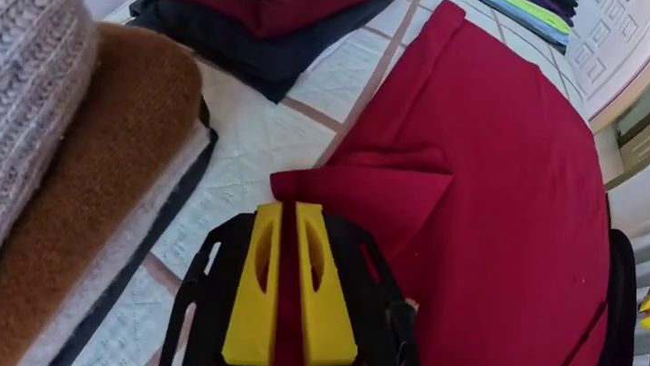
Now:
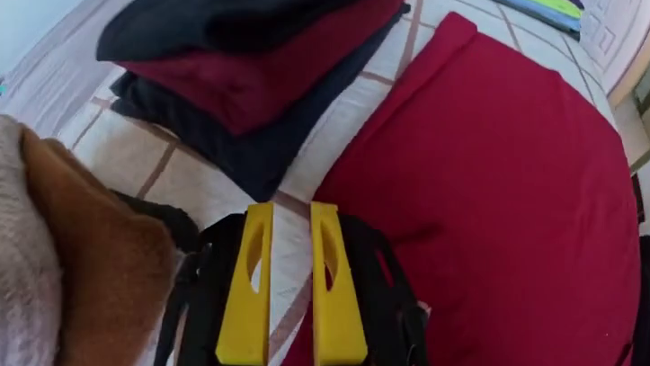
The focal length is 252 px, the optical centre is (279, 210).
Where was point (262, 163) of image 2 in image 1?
[282, 61]
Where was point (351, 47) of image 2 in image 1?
out of view
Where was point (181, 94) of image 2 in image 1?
[210, 6]
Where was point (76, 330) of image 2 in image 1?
[87, 136]
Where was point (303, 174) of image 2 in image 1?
[311, 88]
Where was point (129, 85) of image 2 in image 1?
[150, 4]
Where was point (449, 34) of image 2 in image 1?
[444, 16]
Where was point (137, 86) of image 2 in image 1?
[159, 5]
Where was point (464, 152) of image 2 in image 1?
[450, 96]
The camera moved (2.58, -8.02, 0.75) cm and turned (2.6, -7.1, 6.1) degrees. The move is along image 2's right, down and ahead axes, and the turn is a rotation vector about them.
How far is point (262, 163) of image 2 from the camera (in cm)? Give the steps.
Same point in image 1: (282, 61)
Lens distortion: too large to triangulate
Depth by eye ≈ 19.0 cm
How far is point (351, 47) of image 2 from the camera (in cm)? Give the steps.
Same point in image 1: out of view, so can't triangulate
Depth by eye ≈ 19.5 cm
